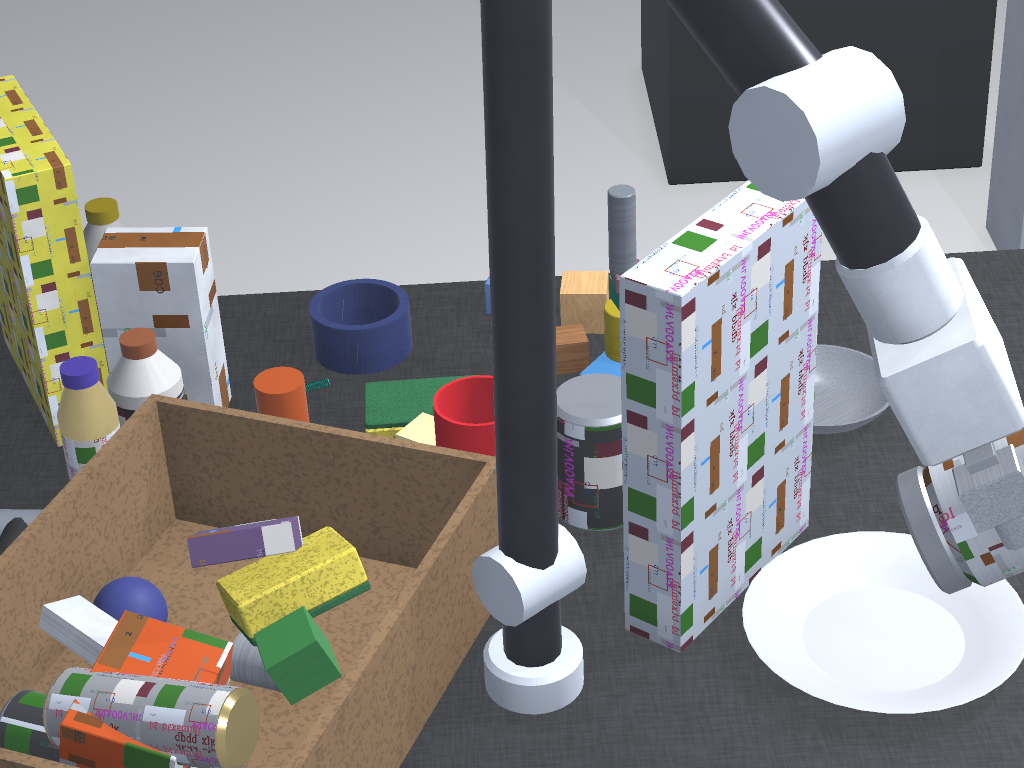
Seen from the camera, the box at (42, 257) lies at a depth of 1.7 m.
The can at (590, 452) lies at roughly 1.6 m from the camera.
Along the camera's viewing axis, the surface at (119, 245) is 1.7 m out.
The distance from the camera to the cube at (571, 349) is 1.8 m.
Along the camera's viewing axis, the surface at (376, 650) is 1.3 m out.
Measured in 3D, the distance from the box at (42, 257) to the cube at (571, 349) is 0.5 m.
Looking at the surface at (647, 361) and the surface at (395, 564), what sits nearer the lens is the surface at (647, 361).
